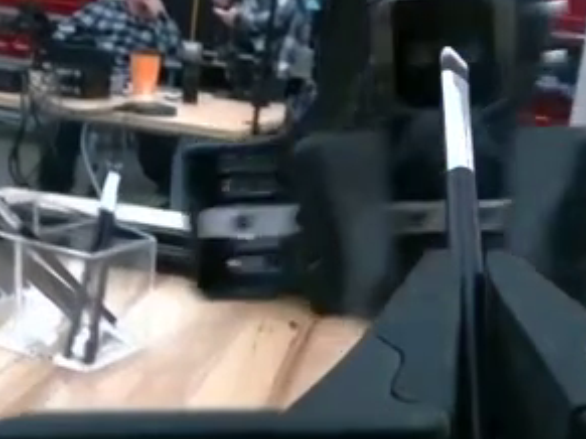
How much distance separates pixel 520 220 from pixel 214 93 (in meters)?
2.283

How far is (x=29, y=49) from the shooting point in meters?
2.563

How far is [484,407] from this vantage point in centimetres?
9.0

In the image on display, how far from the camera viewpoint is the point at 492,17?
0.191 metres

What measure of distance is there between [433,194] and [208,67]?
226.3cm

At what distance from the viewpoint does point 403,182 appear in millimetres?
205

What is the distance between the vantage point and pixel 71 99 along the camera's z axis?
6.388ft

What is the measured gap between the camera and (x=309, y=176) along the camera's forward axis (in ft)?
0.639

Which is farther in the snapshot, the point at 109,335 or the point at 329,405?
the point at 109,335

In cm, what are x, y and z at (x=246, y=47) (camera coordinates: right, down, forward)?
(-16.6, -64.3, 245.9)

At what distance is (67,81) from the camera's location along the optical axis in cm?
202.2

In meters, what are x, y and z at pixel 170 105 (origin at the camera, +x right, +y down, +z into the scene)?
(-0.360, -0.346, 2.045)

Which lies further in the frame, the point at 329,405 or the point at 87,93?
the point at 87,93

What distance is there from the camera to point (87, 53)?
208.7 cm

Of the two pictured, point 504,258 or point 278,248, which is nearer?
point 504,258

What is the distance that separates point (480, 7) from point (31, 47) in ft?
8.634

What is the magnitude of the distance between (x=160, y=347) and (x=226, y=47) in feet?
6.719

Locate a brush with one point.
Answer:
(462, 236)
